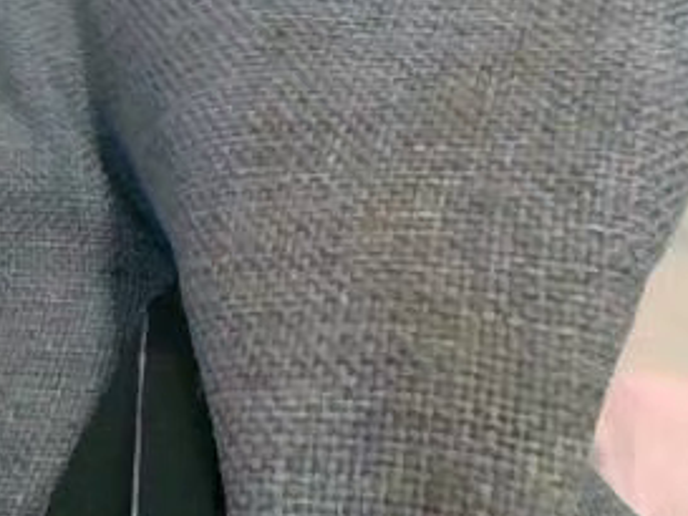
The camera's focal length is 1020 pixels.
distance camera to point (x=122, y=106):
4 inches
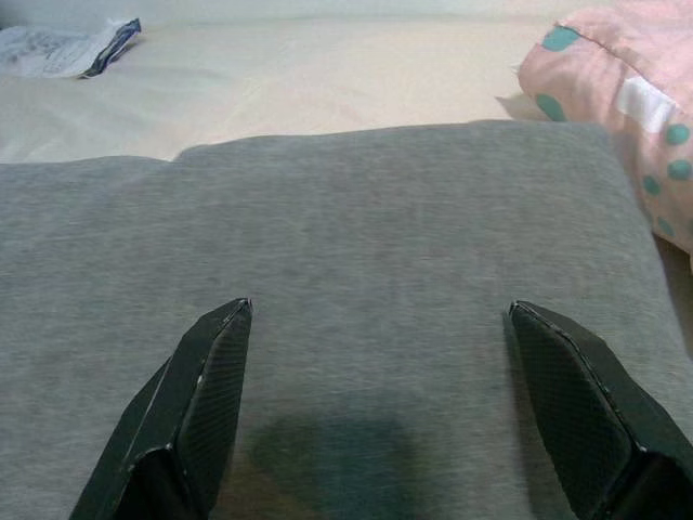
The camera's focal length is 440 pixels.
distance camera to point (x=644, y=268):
5 inches
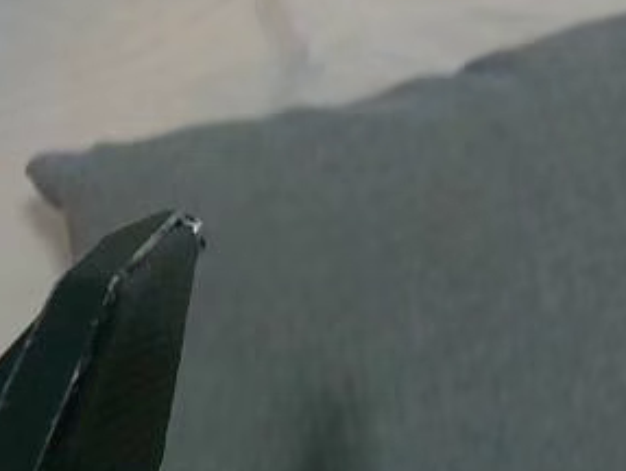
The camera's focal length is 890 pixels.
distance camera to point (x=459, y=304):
11 inches
